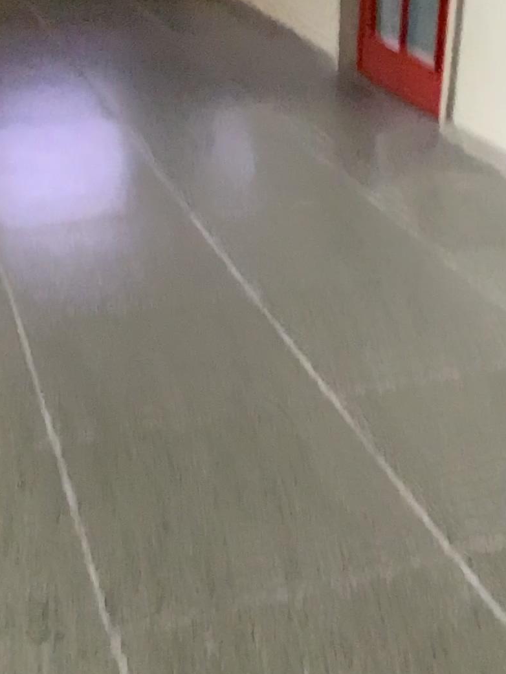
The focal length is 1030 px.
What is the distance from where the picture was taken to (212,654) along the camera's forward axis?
5.86ft

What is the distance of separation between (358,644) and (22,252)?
202cm

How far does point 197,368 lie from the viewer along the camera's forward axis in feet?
8.84

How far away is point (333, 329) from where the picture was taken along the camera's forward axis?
9.50 ft

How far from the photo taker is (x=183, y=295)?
3091 mm

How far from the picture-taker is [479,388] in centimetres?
259

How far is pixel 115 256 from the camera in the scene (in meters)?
3.35

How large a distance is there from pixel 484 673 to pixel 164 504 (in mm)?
767

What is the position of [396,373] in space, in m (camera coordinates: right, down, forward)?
(0.38, 0.09, 2.67)

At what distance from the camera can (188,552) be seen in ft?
6.65

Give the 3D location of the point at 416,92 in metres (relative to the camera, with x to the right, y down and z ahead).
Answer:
(0.78, -1.17, 4.92)

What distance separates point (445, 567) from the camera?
198 centimetres

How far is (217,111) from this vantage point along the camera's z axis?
16.0ft

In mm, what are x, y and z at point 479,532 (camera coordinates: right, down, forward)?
(464, 402, 2068)

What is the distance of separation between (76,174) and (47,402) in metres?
1.73
